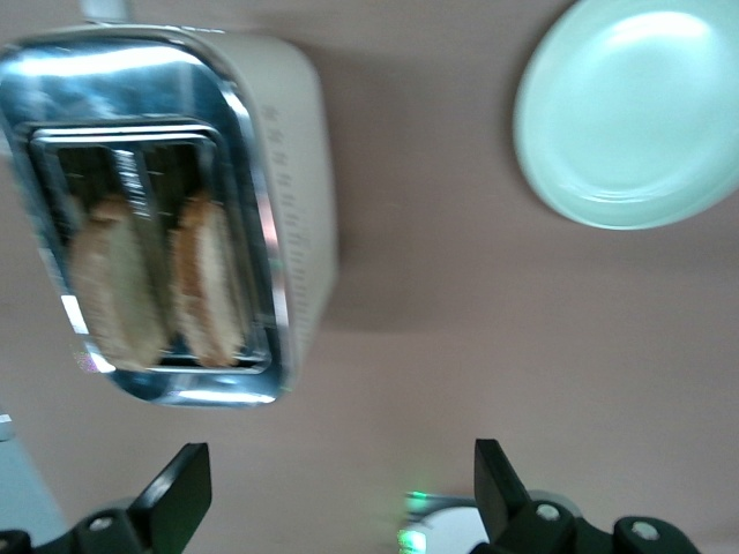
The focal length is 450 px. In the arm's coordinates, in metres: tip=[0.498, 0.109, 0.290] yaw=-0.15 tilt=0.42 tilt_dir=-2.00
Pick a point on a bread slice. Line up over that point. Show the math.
Bread slice: pixel (209, 306)
Where the gripper would land: (399, 197)
Error right in the picture ≈ -0.090 m
Error up in the picture ≈ 0.006 m, ignoring height (the point only appears below the landing spot because of the viewpoint)
Picture right, in the arm's axes = (cos(yaw), sin(yaw)) = (cos(-0.15), sin(-0.15)) = (0.989, -0.149)
Picture up, in the arm's axes = (-sin(yaw), cos(yaw)) = (0.149, 0.989)
Move = error right × picture right + error up × picture up = -0.090 × (0.989, -0.149) + 0.006 × (0.149, 0.989) = (-0.088, 0.019) m
Goal = tip + move = (0.498, 0.109) + (-0.088, 0.019) = (0.410, 0.128) m
Length of the move = √((-0.088)² + 0.019²) = 0.090 m
Lined up before moving (within 0.02 m)? 0.090 ≥ 0.02, so no
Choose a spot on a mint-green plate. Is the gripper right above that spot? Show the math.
Mint-green plate: pixel (627, 118)
Where the gripper would land: (399, 197)
Error right in the picture ≈ 0.189 m
Error up in the picture ≈ 0.074 m
Picture right, in the arm's axes = (cos(yaw), sin(yaw)) = (cos(-0.15), sin(-0.15)) = (0.989, -0.149)
Picture up, in the arm's axes = (-sin(yaw), cos(yaw)) = (0.149, 0.989)
Move = error right × picture right + error up × picture up = 0.189 × (0.989, -0.149) + 0.074 × (0.149, 0.989) = (0.198, 0.045) m
Goal = tip + move = (0.498, 0.109) + (0.198, 0.045) = (0.696, 0.154) m
Length of the move = √(0.198² + 0.045²) = 0.203 m
Lined up (within 0.02 m)? 0.203 ≥ 0.02, so no
